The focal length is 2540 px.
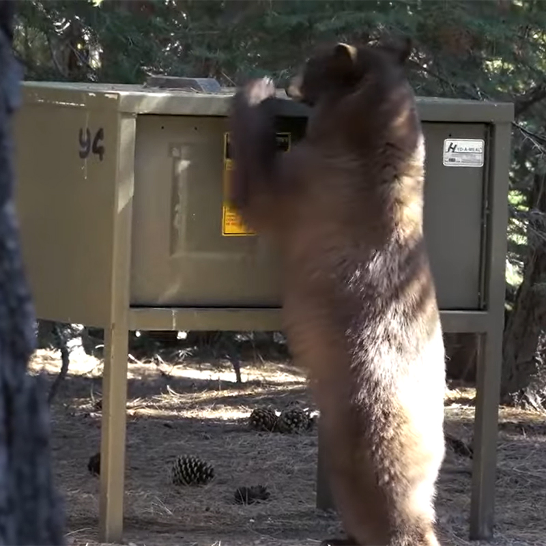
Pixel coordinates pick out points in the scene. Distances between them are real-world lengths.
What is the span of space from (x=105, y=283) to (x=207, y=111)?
88cm

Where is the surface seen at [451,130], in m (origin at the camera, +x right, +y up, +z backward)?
(0.84, 0.67, -11.92)

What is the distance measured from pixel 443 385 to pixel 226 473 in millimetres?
3934

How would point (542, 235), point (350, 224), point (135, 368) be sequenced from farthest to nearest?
point (135, 368) → point (542, 235) → point (350, 224)

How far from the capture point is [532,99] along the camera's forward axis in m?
16.7

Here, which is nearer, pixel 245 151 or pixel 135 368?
pixel 245 151

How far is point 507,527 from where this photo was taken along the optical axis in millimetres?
12763

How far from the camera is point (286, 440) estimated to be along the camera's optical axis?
16.2 m

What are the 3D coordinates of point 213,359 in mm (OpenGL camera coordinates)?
(-518, -748, -21997)

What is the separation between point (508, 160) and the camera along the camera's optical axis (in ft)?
39.3

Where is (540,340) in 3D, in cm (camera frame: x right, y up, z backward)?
(193, -48, -1827)

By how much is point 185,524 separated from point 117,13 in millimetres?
3904

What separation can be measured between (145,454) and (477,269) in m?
4.15

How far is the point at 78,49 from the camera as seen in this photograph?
1668 cm

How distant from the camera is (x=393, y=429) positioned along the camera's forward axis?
33.9ft

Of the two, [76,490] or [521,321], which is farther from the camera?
[521,321]

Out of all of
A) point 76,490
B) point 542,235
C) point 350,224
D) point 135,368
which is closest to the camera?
point 350,224

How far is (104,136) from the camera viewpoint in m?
11.0

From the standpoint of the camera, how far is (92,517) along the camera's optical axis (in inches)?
487

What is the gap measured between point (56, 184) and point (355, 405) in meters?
2.07

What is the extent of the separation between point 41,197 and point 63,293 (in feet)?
1.63

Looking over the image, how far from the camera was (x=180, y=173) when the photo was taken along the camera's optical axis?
11.3 m

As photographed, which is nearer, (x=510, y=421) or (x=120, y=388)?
(x=120, y=388)
